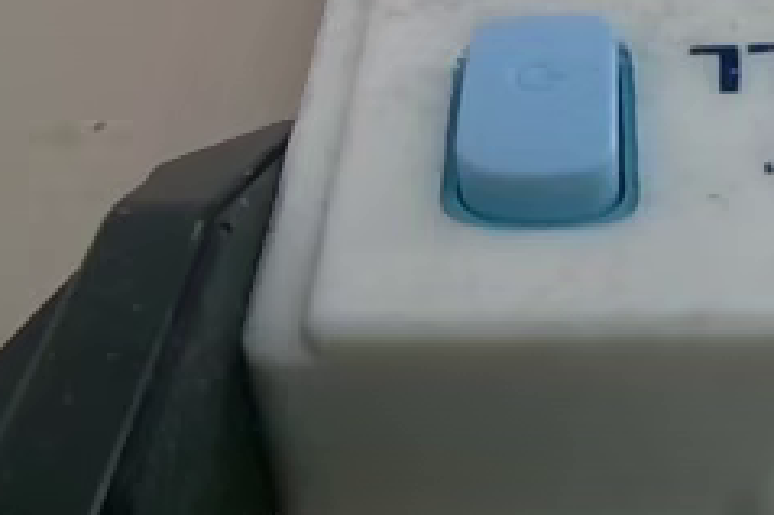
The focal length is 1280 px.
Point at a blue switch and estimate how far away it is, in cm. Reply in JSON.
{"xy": [542, 102], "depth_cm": 8.3}
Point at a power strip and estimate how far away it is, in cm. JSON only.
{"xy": [701, 238], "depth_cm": 7.8}
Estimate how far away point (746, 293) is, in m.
0.075
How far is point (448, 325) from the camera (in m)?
0.074
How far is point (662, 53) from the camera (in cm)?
9.2
